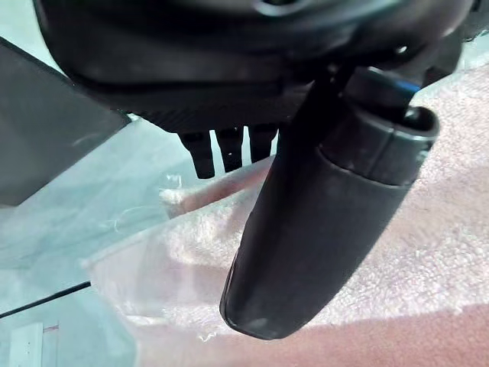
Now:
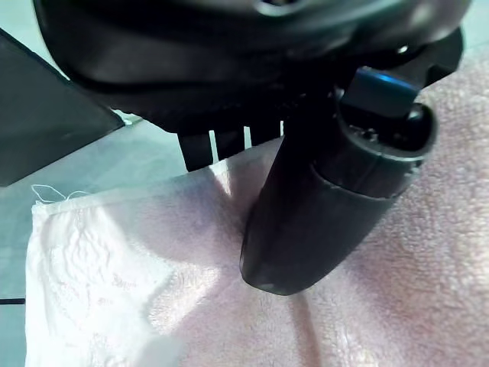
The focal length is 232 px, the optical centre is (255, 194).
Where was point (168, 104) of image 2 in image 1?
on the gripper
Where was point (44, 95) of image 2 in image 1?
[47, 106]
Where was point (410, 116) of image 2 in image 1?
on the gripper
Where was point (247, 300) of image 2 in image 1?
hidden
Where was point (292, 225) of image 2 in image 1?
on the gripper
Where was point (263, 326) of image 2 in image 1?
hidden
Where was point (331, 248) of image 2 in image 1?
on the gripper
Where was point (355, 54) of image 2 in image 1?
on the gripper
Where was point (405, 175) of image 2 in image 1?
on the gripper
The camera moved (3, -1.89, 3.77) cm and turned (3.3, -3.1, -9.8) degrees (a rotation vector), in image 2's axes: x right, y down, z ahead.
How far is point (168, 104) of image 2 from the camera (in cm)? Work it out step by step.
Match in image 1: it moves with the camera, so can't triangulate
Depth: about 6.2 cm
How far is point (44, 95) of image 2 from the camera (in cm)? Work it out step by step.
Match in image 1: (47, 106)
Lens distortion: small
With the camera's turn undone = (47, 106) rotated by (-3.3, 3.1, 9.8) degrees = (88, 94)
Shift in x = 88 - 44 = 44 px
Pixels from centre = 88 - 255 = -167 px
Depth = (focal length * move right - pixels from centre * move ahead) / shift = (232 * 3 - (-167) * 3.77) / 44 = (696 - (-629.59)) / 44 = 1325.59 / 44 = 30.1 cm
